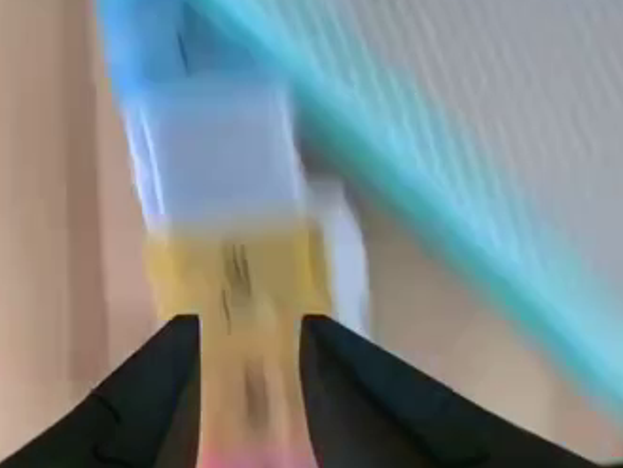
Relative to the camera, is the organizer located at column 231, row 277 farther off than the surface at column 392, row 349?
A: No B: Yes
Answer: A
At what distance from the camera does the surface at column 489, row 389 appear?
A: 9.0 centimetres B: 38.5 centimetres C: 18.6 centimetres D: 79.6 centimetres
Answer: C
If you measured straight from the organizer located at column 231, row 277 to the surface at column 489, row 389 with a ruler, what would you get?
A: 8.4 centimetres B: 12.1 centimetres
Answer: A
Find the depth of the surface at column 472, row 374.
A: 18.5 centimetres B: 10.2 centimetres
Answer: A
What's the distance from my viewpoint to the surface at column 105, row 131?
A: 16.9 centimetres B: 4.0 centimetres C: 8.2 centimetres
Answer: A
How much farther from the viewer is the surface at column 586, row 222 than the surface at column 472, row 417?
A: 10.6 centimetres B: 17.8 centimetres
Answer: A
